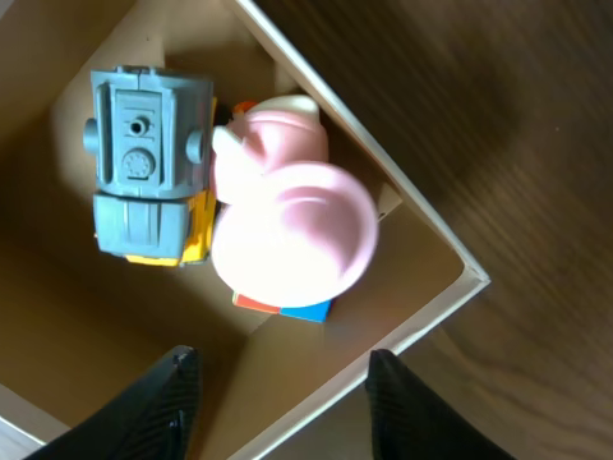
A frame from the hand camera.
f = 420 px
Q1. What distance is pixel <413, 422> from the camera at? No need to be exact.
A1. 7 centimetres

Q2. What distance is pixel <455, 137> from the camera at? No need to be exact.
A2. 24 centimetres

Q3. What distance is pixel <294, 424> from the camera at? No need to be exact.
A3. 18 centimetres

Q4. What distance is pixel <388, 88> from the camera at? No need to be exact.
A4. 23 centimetres

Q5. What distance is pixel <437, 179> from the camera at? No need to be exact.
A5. 25 centimetres

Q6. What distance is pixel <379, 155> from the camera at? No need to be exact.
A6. 15 centimetres

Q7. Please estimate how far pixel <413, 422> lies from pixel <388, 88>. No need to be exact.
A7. 20 centimetres

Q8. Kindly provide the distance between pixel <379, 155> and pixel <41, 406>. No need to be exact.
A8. 19 centimetres

